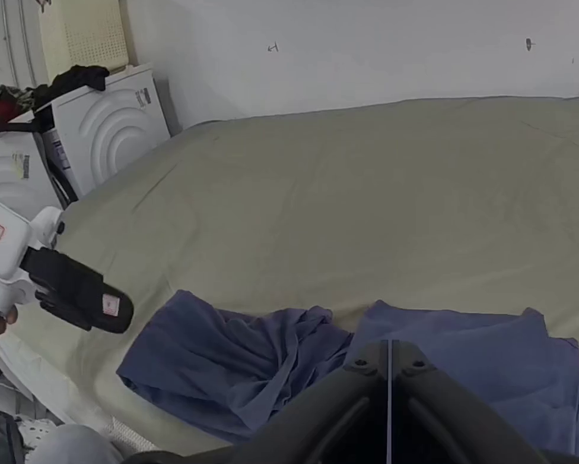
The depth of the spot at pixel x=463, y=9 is 85.6 cm.
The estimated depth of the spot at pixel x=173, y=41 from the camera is 141.1 cm.
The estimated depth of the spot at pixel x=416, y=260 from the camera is 38.5 cm.
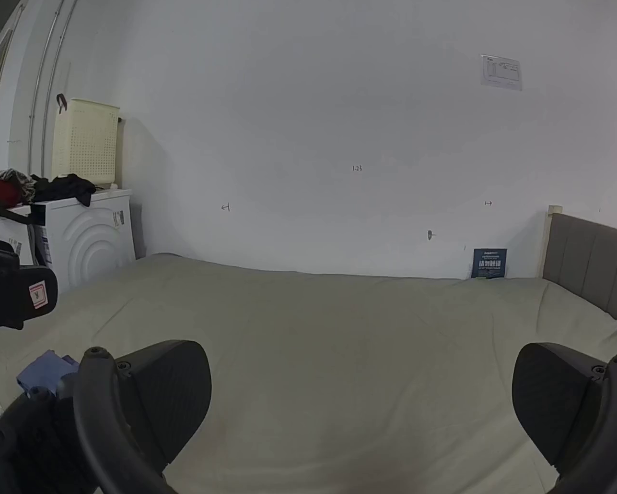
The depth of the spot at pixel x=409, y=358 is 59.7 cm.
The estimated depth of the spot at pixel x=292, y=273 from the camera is 118.4 cm.
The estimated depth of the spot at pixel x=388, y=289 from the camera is 100.0 cm.
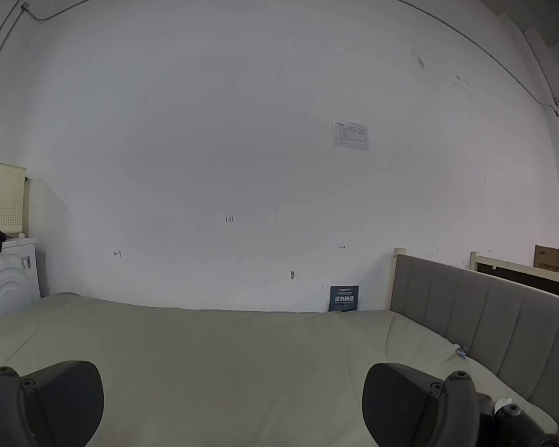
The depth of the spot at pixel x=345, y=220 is 126.6 cm.
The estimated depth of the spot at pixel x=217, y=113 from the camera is 117.0 cm.
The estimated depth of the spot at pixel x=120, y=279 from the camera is 107.0 cm.
